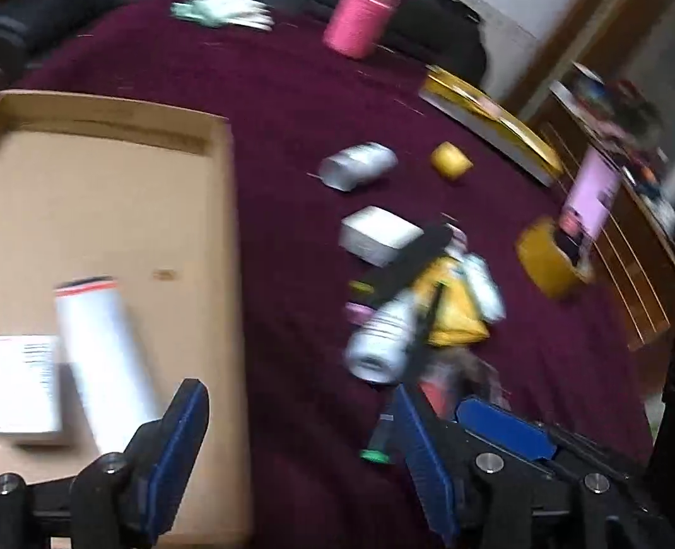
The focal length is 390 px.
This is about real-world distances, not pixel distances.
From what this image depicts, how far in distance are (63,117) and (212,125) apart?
13.0 centimetres

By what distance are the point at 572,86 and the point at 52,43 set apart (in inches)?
75.89

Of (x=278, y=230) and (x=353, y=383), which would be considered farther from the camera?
(x=278, y=230)

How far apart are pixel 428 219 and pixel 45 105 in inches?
15.34

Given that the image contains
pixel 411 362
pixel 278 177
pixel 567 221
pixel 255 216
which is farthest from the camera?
pixel 567 221

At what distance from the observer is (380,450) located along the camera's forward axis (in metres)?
0.215

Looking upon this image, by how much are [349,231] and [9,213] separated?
0.856 feet

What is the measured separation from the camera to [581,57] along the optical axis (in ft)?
3.968

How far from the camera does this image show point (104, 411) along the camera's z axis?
0.138 metres

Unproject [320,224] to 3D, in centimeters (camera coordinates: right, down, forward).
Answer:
(-1.5, -4.3, 33.0)

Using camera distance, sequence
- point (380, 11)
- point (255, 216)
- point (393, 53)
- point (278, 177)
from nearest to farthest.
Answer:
point (255, 216) → point (278, 177) → point (380, 11) → point (393, 53)

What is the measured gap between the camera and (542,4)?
1.389 metres

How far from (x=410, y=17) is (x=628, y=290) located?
1343 mm

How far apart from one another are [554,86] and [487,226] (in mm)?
1374

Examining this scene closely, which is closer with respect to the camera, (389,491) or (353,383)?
(389,491)

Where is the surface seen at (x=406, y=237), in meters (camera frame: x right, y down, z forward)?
(0.059, -0.031, 0.326)

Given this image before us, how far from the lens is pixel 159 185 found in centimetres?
26.8

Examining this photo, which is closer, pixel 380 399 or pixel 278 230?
pixel 380 399

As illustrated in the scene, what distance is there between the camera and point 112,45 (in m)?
0.363

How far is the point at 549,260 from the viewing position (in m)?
0.428

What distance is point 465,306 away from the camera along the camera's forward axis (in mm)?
298

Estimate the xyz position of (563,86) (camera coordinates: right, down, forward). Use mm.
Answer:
(966, -783, 1288)

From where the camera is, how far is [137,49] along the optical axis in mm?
383
